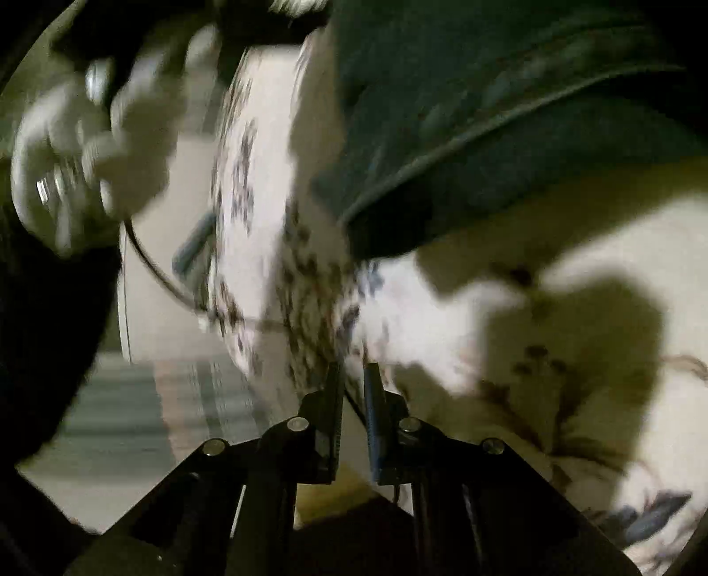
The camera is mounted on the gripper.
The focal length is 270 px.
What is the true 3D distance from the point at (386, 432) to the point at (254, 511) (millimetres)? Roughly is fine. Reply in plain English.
approx 47 mm

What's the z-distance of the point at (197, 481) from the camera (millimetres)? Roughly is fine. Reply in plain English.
I'd estimate 52 mm.

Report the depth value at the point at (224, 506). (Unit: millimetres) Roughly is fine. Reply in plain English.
49 mm, roughly.

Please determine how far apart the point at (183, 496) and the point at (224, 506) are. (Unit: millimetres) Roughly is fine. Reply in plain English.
I'd say 12 mm.

